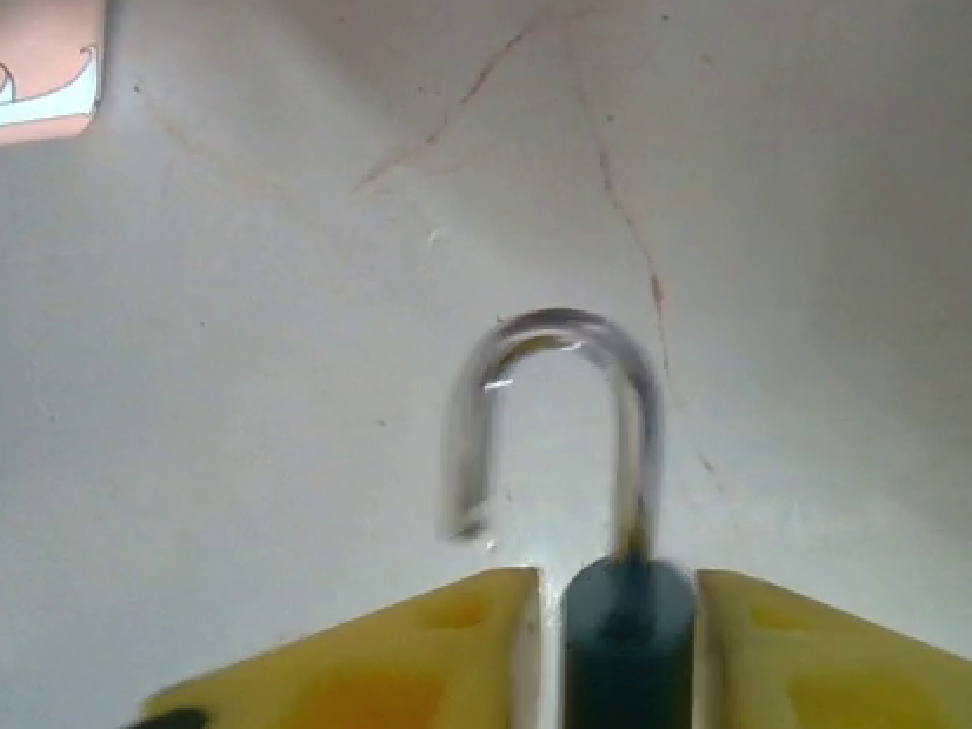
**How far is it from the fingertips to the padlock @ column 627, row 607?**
17 mm.

